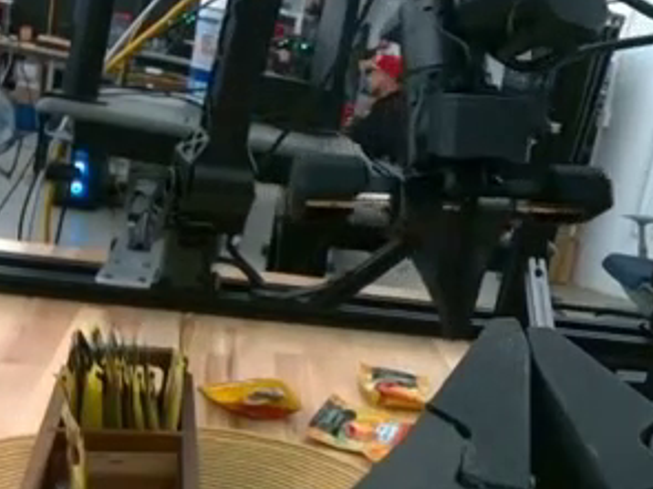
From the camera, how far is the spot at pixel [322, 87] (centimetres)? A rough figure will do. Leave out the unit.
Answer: 113
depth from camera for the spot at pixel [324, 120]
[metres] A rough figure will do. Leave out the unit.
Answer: 1.14
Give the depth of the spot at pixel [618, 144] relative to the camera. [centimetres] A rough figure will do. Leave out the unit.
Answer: 331
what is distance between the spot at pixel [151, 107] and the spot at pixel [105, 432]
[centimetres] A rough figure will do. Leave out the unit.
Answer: 76
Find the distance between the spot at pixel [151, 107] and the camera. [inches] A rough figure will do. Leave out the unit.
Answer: 42
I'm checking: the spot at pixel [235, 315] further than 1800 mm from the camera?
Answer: no
